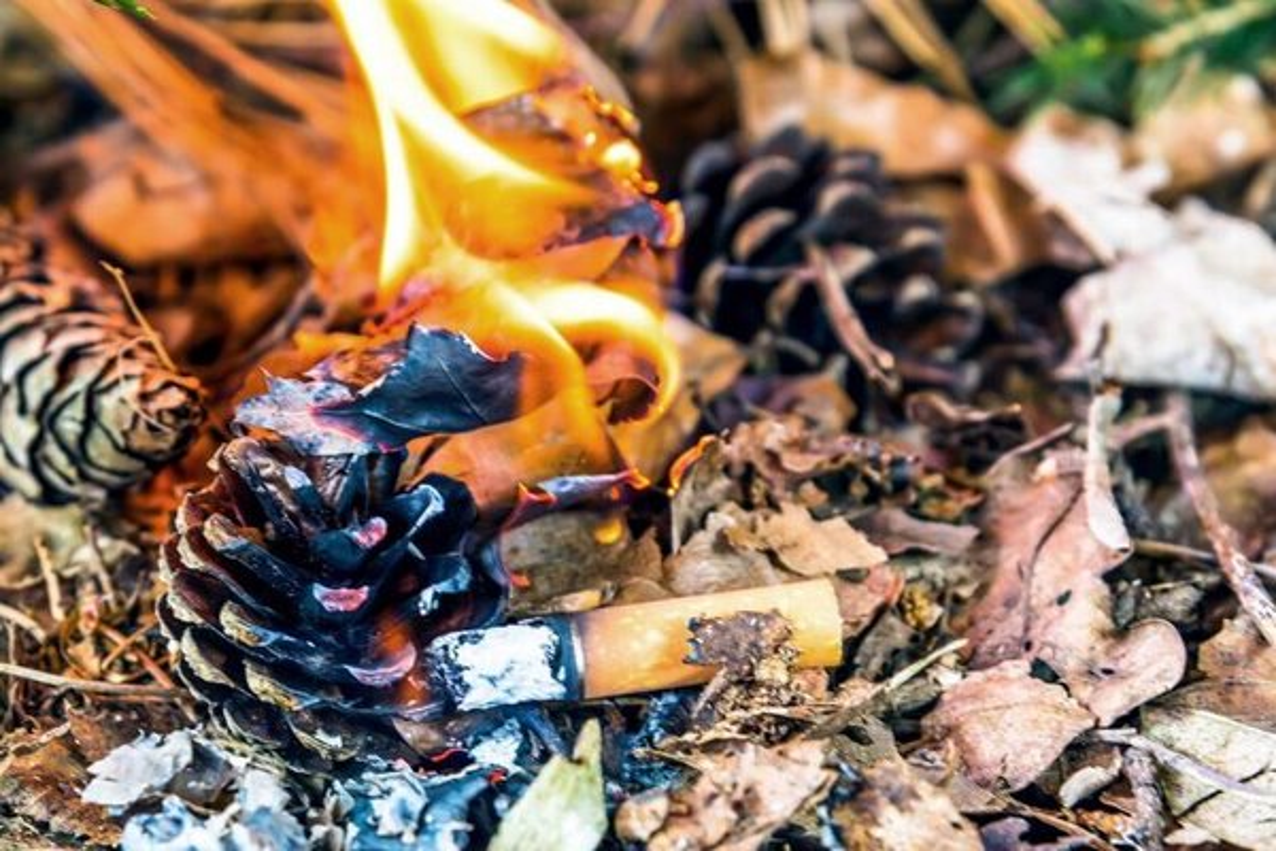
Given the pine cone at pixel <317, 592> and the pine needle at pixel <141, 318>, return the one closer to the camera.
Should be the pine cone.
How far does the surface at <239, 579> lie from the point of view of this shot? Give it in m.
It's about 0.176 metres away.
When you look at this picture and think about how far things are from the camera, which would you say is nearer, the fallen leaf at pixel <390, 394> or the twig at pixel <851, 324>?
It's the fallen leaf.
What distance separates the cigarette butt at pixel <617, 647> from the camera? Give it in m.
0.181 metres.
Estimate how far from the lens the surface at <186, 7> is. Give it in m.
Approximately 0.255 metres.
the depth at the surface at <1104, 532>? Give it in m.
About 0.193 metres.
